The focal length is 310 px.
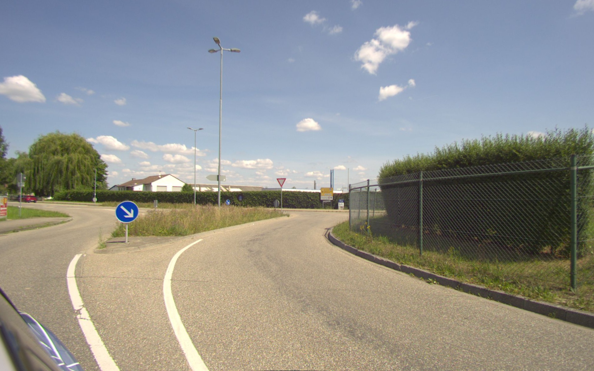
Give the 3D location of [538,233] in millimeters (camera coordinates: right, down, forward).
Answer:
(5316, 1022, 6656)

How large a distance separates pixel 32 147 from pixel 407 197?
87.7m

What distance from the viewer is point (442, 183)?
8748 mm

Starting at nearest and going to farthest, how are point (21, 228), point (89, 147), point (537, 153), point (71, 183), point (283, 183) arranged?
point (537, 153)
point (21, 228)
point (283, 183)
point (71, 183)
point (89, 147)

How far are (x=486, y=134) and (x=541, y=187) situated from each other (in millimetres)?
1715

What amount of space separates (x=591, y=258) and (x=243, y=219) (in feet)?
45.1

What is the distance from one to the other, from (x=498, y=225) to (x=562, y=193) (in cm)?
172

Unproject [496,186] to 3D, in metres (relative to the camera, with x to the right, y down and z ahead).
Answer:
(4.86, 0.05, 7.36)

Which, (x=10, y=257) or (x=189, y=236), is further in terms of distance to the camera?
(x=189, y=236)

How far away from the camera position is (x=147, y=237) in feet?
34.3

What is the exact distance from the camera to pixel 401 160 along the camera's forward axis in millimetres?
11145

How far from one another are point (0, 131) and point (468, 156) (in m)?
36.0

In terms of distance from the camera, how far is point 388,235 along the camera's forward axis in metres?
10.8

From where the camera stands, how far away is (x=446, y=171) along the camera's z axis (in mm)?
8592

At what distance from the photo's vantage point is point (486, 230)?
7.98 m

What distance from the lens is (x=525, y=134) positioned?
23.1 ft

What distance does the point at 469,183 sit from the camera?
26.4 feet

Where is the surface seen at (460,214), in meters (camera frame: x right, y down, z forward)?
(4.53, 0.79, 8.32)

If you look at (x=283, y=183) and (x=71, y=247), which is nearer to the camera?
(x=71, y=247)

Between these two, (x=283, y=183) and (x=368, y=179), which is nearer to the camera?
(x=368, y=179)

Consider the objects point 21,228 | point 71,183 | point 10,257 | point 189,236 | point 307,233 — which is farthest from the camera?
point 71,183

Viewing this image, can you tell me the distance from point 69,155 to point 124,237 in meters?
79.0

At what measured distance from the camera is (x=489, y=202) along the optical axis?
7689 mm
